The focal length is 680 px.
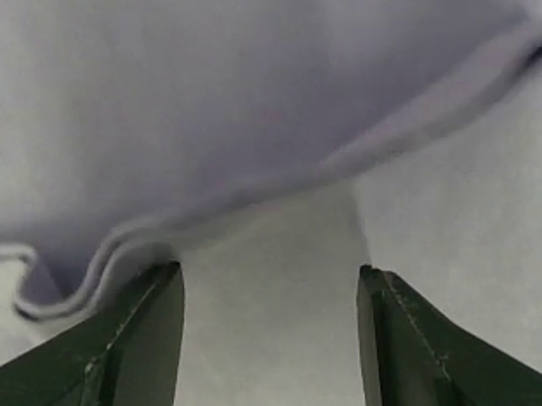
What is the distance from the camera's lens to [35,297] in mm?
166

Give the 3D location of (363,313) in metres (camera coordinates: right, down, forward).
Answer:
(0.020, 0.024, 0.145)

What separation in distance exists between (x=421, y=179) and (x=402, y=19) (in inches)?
1.42

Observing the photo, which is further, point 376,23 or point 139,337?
point 376,23

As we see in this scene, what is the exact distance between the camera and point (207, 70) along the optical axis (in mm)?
150

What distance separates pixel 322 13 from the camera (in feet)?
0.478

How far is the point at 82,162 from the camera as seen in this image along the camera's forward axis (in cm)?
15.8

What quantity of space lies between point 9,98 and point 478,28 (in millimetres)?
105

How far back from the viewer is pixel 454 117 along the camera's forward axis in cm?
14.8

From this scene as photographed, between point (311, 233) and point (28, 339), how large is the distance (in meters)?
0.076

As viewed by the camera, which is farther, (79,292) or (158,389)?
(79,292)

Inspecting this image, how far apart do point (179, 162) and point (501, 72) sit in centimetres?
7.4

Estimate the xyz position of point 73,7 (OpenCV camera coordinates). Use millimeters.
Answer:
(-43, -42, 148)

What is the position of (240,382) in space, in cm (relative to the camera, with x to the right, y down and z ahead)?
(-0.8, 4.6, 17.4)

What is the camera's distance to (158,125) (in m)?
0.155

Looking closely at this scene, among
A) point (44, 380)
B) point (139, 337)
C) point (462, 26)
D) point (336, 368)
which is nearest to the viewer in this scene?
point (44, 380)

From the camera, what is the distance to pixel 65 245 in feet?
0.539

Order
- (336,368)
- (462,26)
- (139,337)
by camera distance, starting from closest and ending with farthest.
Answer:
(139,337) → (462,26) → (336,368)

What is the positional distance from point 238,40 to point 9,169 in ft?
0.202

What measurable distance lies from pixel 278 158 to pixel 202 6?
0.037m

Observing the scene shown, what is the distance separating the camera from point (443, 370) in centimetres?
8.8

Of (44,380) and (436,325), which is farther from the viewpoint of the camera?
(436,325)

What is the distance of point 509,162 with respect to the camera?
0.154m
